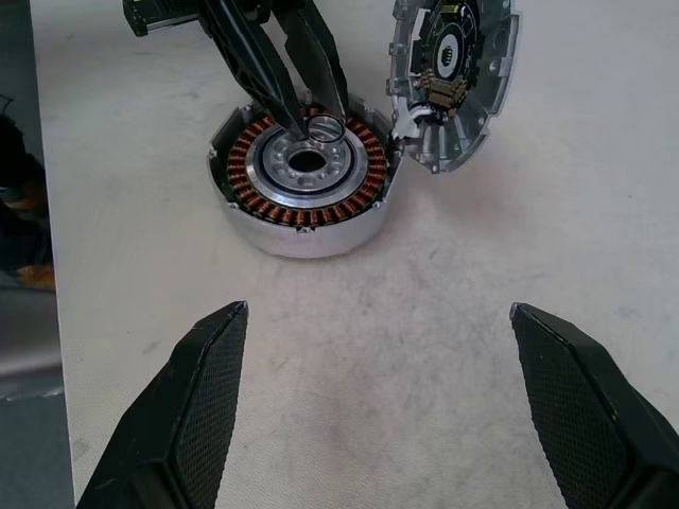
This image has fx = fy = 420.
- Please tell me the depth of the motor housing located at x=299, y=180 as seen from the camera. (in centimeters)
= 19.6
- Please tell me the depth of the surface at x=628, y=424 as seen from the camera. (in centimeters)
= 6.4
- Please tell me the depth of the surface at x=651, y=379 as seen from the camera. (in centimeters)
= 17.3
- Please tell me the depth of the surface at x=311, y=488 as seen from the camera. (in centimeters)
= 14.9
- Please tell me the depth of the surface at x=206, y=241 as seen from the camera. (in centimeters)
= 20.6
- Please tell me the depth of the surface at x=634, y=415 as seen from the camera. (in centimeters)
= 6.6
